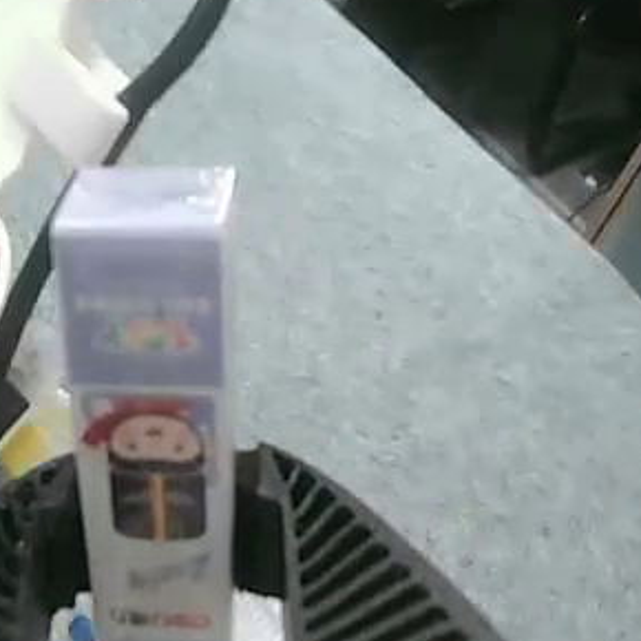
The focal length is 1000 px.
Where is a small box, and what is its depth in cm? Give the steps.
Position in the image: (144, 345)
Opposite edges: (73, 426), (227, 427)
Size in pixels = √((227 - 73)² + (427 - 426)²) = 154 px
Real size ≈ 1.8 cm
Depth = focal length × real size / size in pixels = 1000 × 1.8 / 154 = 11.7 cm
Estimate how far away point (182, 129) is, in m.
0.54
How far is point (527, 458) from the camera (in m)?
0.44
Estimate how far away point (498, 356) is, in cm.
47.7
